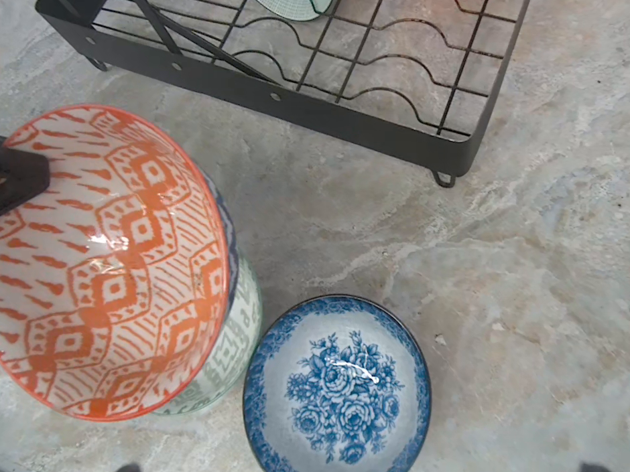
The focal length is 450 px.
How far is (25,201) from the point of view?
20.5 cm

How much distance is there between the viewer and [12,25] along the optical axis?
1.756 feet

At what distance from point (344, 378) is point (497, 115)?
0.771ft

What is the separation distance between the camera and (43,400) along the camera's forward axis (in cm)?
20.3

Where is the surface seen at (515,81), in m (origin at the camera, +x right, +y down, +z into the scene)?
(0.172, -0.124, 0.368)

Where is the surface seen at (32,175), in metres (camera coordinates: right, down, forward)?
(-0.116, -0.024, 0.201)

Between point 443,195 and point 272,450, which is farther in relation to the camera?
point 443,195

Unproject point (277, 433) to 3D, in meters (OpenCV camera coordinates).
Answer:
(-0.023, 0.121, 0.299)

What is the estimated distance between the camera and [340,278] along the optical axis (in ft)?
1.172

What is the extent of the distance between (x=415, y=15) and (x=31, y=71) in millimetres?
401

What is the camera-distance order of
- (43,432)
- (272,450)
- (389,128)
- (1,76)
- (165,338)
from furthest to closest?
(1,76), (43,432), (389,128), (272,450), (165,338)

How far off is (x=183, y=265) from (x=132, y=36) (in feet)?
1.159

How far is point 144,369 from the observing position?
21.6 cm

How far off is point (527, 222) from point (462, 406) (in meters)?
0.138

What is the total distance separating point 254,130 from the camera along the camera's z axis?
1.369 ft

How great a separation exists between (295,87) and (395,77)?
0.092 meters

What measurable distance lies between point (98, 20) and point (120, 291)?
0.386 metres

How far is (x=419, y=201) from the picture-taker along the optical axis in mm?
359

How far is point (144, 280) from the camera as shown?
0.772 feet

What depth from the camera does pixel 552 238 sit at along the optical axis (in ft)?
1.061

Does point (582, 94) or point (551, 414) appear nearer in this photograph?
point (551, 414)

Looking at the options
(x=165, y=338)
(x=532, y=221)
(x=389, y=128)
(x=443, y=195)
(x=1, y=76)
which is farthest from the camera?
(x=1, y=76)

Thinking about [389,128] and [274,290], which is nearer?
[389,128]
